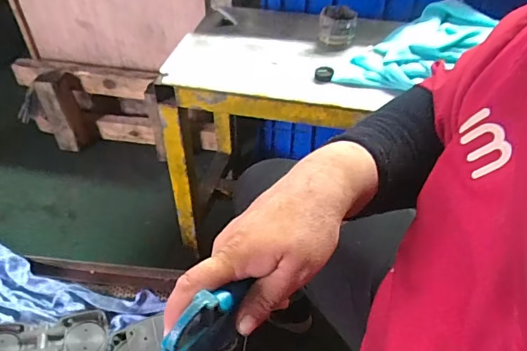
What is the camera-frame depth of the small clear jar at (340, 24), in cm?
78.0
